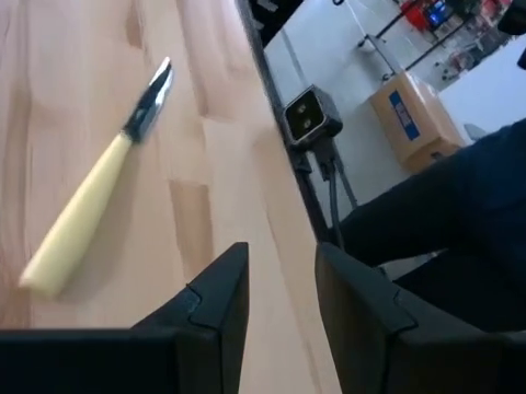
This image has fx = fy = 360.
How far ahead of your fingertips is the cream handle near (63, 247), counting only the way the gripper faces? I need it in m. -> 0.053 m
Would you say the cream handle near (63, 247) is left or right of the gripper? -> left
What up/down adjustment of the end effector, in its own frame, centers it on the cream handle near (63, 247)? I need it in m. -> down: 0.023 m
